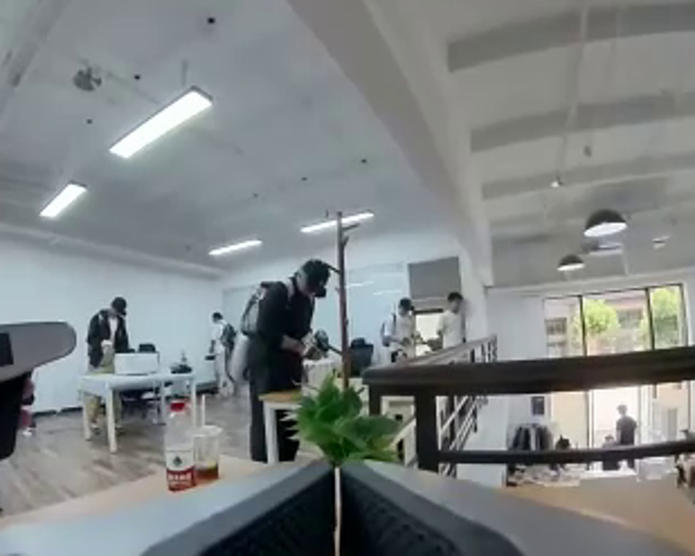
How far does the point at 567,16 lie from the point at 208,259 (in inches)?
274.28

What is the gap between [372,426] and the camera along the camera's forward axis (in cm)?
65.5

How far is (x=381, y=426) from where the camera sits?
0.68m

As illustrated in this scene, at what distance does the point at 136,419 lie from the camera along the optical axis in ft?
14.33

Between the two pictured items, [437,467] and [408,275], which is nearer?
[437,467]

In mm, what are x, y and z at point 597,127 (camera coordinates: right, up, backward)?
(3220, 1970, -3694)

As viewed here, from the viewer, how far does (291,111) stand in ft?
12.44

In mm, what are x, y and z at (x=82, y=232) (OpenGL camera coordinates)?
(-4405, 798, -4785)

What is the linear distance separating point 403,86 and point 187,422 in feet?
4.84

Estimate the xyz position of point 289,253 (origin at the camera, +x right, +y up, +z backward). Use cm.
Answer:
(-119.6, 51.3, -690.9)

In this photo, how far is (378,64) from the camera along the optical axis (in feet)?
4.05

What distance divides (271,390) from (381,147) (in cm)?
371.0

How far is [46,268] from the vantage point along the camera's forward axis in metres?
4.40

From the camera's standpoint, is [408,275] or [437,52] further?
[408,275]

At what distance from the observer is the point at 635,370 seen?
0.69 m

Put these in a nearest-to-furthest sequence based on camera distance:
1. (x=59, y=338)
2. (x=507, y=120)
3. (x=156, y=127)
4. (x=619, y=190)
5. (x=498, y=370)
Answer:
(x=59, y=338), (x=498, y=370), (x=156, y=127), (x=507, y=120), (x=619, y=190)

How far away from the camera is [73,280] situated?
477.6 centimetres

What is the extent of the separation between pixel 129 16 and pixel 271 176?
326.4 cm

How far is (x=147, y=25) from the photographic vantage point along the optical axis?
2.27 meters

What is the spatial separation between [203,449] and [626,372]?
108.3 cm

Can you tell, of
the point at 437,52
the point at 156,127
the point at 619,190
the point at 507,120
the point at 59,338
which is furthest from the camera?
the point at 619,190

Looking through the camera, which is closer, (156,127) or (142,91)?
(156,127)

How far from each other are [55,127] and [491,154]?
578.1 cm
